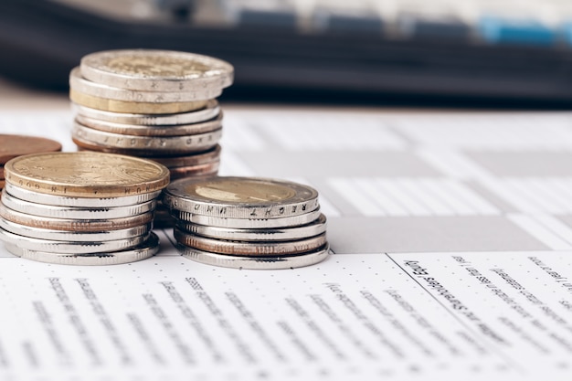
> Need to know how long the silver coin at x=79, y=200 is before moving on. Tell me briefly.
Roughly 2.4 centimeters at its longest.
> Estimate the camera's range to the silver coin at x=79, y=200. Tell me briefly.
Around 25.3 centimeters.
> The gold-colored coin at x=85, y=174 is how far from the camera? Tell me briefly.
About 26.1 centimeters from the camera.
